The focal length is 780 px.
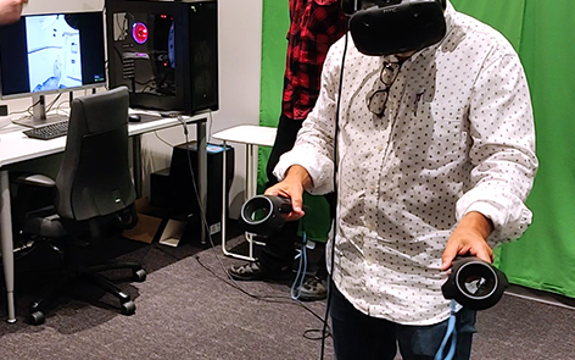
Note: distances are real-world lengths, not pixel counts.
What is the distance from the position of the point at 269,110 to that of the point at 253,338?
1.45m

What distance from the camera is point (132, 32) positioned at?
386 cm

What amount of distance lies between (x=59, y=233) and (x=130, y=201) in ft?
1.13

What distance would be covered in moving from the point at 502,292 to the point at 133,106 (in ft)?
9.92

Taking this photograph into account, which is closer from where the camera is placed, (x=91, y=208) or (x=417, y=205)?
(x=417, y=205)

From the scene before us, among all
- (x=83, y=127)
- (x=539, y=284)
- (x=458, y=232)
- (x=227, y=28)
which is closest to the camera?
(x=458, y=232)

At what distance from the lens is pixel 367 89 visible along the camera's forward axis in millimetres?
1550

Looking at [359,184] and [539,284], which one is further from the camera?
[539,284]

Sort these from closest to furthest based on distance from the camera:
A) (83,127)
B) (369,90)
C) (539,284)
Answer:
1. (369,90)
2. (83,127)
3. (539,284)

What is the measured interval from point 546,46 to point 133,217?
6.20 ft

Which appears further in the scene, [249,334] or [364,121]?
[249,334]

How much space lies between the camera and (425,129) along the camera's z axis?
1.46 meters

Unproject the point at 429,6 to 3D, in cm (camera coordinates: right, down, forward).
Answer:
(24, -29, 134)

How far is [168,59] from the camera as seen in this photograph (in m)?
3.84

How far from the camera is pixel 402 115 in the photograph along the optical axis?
148 centimetres

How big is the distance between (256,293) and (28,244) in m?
1.18

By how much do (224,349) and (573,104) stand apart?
68.0 inches

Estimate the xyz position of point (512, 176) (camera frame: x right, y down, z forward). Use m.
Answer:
(0.38, -0.01, 1.36)

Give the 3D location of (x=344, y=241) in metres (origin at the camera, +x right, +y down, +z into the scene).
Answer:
(0.11, 0.12, 1.60)

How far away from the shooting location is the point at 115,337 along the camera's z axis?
118 inches

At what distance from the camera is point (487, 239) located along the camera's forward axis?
4.35 ft

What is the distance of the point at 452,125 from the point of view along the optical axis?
4.75 feet

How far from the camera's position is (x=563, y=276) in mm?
3460
